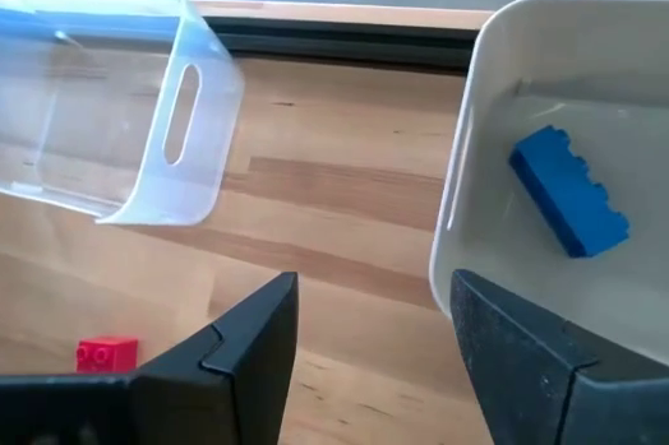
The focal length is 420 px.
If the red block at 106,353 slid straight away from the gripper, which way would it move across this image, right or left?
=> Left.
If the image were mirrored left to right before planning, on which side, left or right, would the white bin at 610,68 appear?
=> Left.
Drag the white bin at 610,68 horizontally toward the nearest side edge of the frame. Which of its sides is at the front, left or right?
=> Right.
